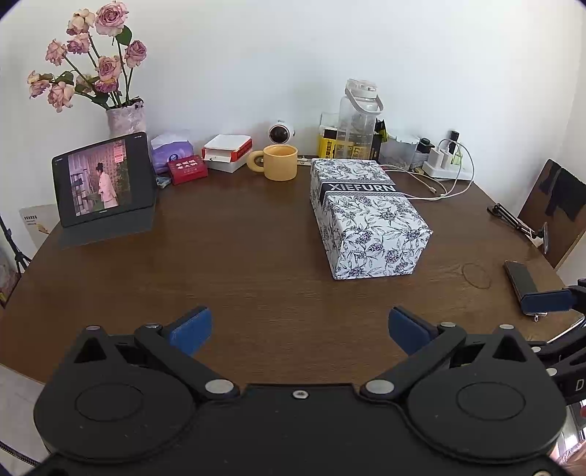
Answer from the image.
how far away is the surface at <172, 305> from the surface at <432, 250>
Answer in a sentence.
The surface at <432, 250> and the surface at <172, 305> sit about 51.4 cm from each other.

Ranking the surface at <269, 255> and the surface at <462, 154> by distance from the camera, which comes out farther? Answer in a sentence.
Between the surface at <269, 255> and the surface at <462, 154>, the greater distance from the camera belongs to the surface at <462, 154>.

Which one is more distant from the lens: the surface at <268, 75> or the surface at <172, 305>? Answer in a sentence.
Comparing the surface at <172, 305> and the surface at <268, 75>, the more distant object is the surface at <268, 75>.

